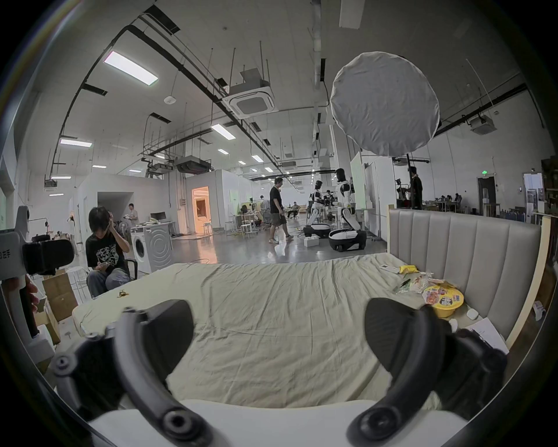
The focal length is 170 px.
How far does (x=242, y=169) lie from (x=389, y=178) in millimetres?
7064

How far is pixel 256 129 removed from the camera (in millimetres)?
7450

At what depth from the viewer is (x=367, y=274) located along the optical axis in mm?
847

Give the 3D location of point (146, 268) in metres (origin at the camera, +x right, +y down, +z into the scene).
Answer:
(-2.313, 0.782, 2.201)

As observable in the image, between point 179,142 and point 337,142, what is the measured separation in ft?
19.564

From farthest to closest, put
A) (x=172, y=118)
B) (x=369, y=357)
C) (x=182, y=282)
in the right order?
1. (x=172, y=118)
2. (x=182, y=282)
3. (x=369, y=357)

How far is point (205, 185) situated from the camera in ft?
24.152

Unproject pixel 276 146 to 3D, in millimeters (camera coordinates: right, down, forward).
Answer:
(-142, -4110, 8202)

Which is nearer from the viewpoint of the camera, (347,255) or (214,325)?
(214,325)

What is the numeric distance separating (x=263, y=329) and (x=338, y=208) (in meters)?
2.791

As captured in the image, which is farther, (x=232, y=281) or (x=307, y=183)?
(x=307, y=183)

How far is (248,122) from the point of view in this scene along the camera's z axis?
6.861m

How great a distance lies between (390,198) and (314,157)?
233.61 inches

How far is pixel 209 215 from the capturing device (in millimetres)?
7495

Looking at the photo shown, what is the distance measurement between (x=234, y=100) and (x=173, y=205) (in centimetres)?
614.0

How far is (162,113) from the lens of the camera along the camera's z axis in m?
4.508

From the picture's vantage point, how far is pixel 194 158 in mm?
6287

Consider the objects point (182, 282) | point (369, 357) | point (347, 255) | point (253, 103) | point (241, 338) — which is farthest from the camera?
point (253, 103)

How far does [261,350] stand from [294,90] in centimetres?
682.2

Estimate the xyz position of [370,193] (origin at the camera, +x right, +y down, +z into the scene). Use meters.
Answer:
(2.293, -0.764, 3.686)

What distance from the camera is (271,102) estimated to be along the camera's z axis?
3.030 m

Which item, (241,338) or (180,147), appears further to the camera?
(180,147)

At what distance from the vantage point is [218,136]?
6.904 meters
